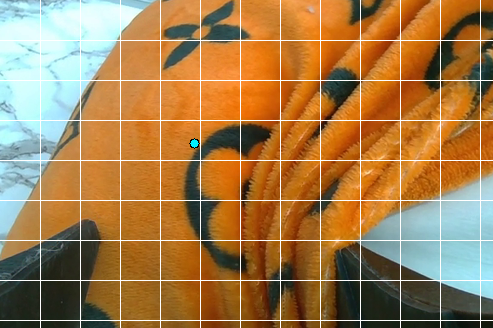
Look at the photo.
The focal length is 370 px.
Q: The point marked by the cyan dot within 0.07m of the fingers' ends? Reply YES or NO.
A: YES
